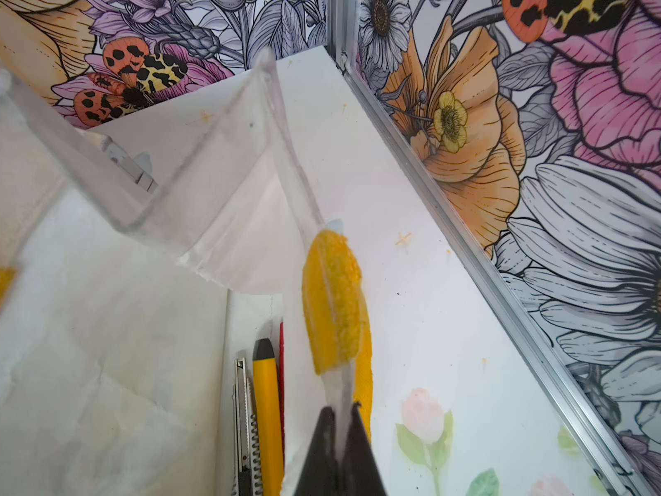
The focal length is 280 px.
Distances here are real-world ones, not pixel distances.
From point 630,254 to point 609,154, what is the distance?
0.081 metres

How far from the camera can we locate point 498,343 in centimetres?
29.5

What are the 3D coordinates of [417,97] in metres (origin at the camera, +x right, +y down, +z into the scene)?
(0.125, -0.199, 0.399)

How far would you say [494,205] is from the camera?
1.116ft

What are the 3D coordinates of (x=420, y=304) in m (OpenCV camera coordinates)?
(0.103, 0.061, 0.311)

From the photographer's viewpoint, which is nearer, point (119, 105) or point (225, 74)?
point (119, 105)

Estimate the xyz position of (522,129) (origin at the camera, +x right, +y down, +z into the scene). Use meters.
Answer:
(0.190, -0.108, 0.272)

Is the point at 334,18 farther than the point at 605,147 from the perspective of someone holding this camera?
Yes

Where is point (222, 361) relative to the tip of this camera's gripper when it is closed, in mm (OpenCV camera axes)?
(-115, 56, 193)

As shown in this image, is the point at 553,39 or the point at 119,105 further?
the point at 119,105

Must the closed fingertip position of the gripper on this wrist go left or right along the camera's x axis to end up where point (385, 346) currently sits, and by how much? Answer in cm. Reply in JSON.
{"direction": "right", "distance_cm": 5.6}

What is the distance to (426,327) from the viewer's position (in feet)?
0.994

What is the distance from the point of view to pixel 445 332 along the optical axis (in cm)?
30.0

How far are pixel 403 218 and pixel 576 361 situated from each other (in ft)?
0.834

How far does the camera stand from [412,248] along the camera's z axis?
0.335m

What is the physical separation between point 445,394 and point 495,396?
0.052 m

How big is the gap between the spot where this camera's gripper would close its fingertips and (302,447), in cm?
9.4

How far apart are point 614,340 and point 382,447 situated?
251mm

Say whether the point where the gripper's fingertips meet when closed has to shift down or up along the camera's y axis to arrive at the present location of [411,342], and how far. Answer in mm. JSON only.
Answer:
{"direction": "down", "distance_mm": 42}

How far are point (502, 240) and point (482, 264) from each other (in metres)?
0.047

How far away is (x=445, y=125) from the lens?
1.217 ft

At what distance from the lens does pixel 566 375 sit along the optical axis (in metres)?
0.329

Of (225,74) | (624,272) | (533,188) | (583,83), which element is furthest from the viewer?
(225,74)

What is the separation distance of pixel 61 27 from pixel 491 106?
1.551 feet

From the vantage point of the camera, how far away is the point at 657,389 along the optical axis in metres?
0.247

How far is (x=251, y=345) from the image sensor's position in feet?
0.962

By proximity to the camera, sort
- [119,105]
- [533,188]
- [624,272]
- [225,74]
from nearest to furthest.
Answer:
[624,272], [533,188], [119,105], [225,74]
